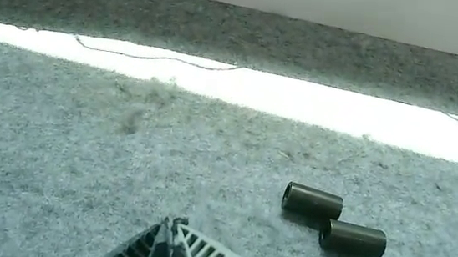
Looking at the dark cylinder @ (345, 238), how wide is it? A rough figure will do.
18 mm

From this vantage point, how far off is the dark cylinder @ (345, 238)? A rough figure will do.
224 mm

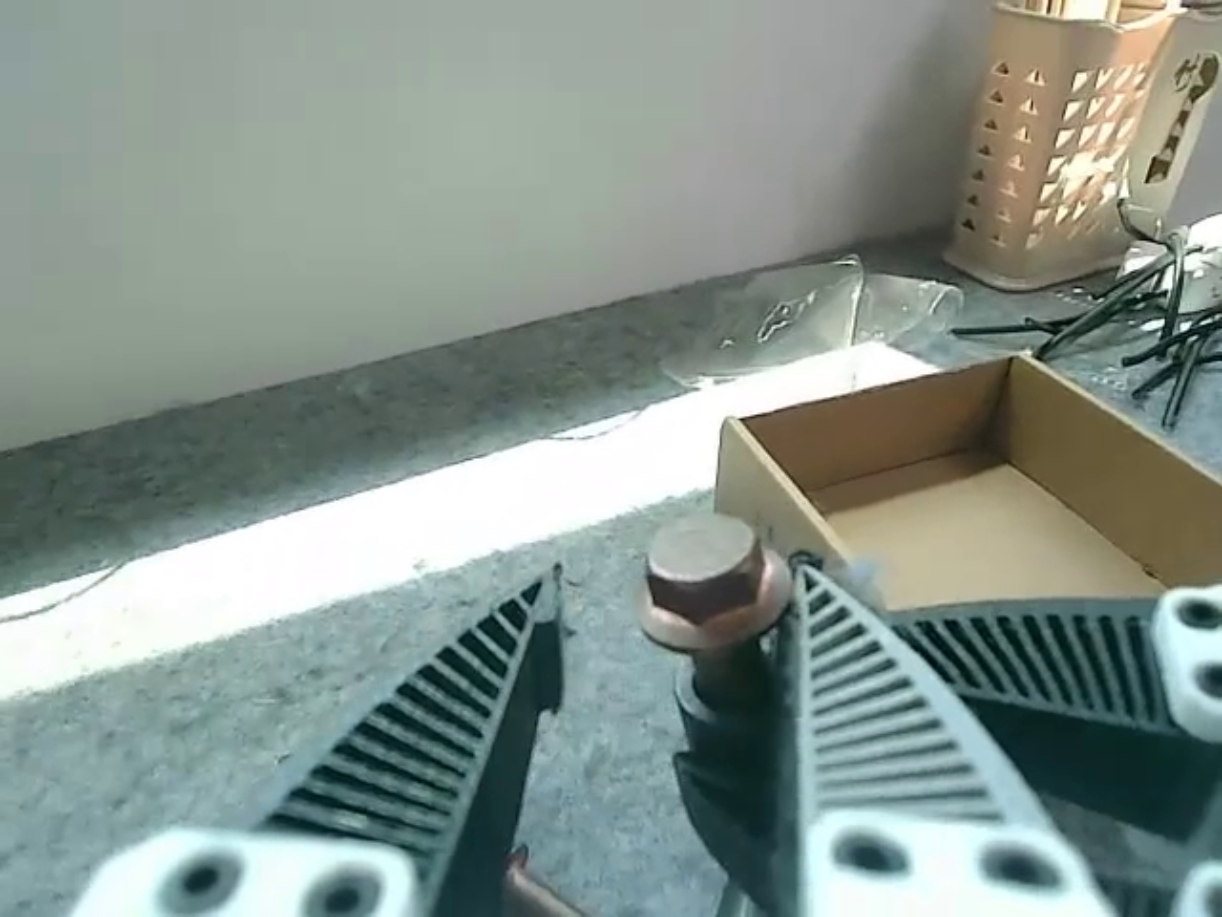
Looking at the hex-head bolt @ (718, 591), how wide is it? A rough figure will do.
19 mm

From this vantage point, how far off is the hex-head bolt @ (718, 591)? A rough figure will do.
107 mm

